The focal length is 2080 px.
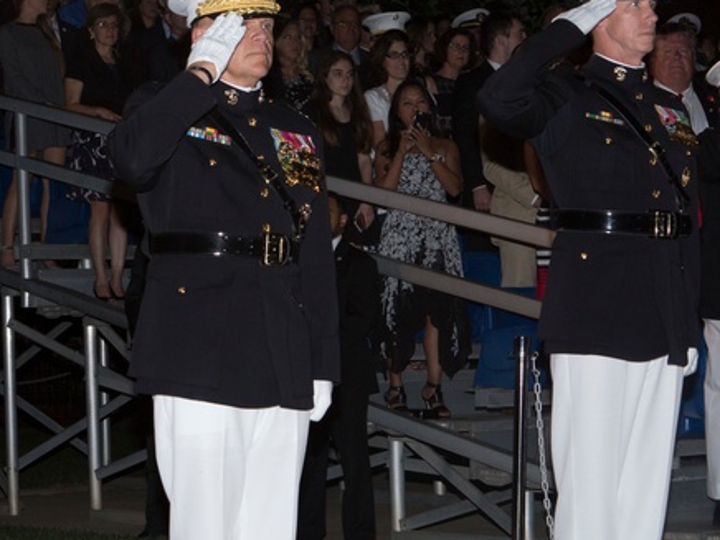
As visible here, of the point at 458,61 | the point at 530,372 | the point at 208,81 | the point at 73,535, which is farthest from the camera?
the point at 458,61

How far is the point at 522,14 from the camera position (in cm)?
1821

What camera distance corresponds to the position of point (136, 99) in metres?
6.16

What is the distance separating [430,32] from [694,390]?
426 cm

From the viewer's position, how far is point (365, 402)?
34.3 feet

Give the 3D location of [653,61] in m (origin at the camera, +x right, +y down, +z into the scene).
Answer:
(1.59, -1.13, 11.45)

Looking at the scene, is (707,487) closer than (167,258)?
No

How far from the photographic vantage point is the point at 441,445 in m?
10.6

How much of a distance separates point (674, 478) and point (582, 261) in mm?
3814

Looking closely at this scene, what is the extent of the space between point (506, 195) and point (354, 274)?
10.2 ft

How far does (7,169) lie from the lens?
14.2 meters

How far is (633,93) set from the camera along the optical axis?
7.04m

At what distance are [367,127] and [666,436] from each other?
541 centimetres

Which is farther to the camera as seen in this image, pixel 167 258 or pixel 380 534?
pixel 380 534

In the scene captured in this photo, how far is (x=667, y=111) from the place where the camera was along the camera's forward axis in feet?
24.2

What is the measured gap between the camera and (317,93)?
12.0 m

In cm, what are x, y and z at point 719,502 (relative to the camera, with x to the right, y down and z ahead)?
(172, 112, 1008)

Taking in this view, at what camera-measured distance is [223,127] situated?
6105 mm

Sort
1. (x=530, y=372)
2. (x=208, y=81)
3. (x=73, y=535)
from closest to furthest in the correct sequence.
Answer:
(x=208, y=81) → (x=530, y=372) → (x=73, y=535)

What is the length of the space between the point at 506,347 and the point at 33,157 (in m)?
3.15

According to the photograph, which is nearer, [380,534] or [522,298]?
[522,298]

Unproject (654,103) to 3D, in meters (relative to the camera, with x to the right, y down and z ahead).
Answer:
(1.00, -0.57, 7.17)

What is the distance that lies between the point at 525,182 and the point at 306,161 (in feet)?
22.8
